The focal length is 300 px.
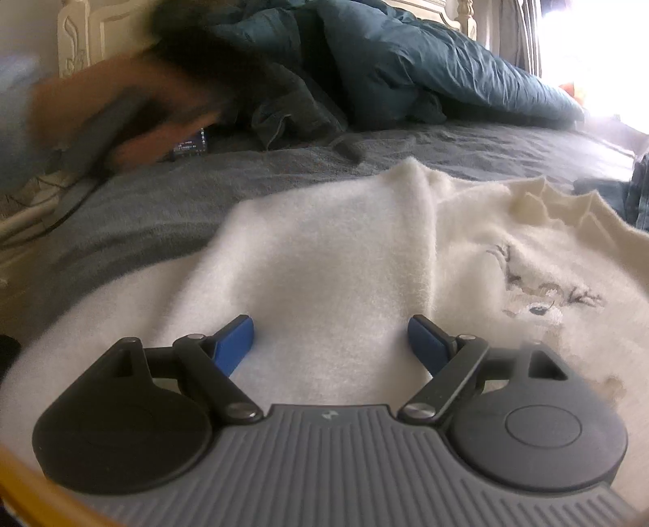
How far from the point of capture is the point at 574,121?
0.826 m

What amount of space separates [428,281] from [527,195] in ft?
0.606

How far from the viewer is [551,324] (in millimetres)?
130

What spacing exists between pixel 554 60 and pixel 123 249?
7.995 ft

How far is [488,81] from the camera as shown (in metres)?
0.591

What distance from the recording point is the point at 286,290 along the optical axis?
0.163 meters

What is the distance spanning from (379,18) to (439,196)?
514mm

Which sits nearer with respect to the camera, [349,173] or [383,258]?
[383,258]

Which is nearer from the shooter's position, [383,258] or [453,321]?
[453,321]

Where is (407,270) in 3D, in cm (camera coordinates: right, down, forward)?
(4.6, 0.9, 17.6)

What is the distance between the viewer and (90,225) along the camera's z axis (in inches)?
11.09

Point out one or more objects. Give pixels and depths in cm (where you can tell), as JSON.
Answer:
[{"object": "cream fleece sweater", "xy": [345, 243], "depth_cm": 19.4}, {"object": "stitched animal motif", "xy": [539, 292], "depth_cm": 15.8}, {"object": "grey bed sheet", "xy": [162, 202], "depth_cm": 31.7}, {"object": "carved headboard", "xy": [77, 41]}, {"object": "teal duvet", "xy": [426, 61], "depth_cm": 50.2}]

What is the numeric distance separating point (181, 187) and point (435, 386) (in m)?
0.383

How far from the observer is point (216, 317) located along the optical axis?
13.6 cm

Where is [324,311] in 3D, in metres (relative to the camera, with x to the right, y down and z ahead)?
(-0.003, 0.028, 0.151)

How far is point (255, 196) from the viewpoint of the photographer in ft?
1.019

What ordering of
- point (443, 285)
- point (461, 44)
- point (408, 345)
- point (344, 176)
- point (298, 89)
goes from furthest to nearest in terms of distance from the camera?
point (461, 44), point (298, 89), point (344, 176), point (443, 285), point (408, 345)

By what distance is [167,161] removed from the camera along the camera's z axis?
480 mm
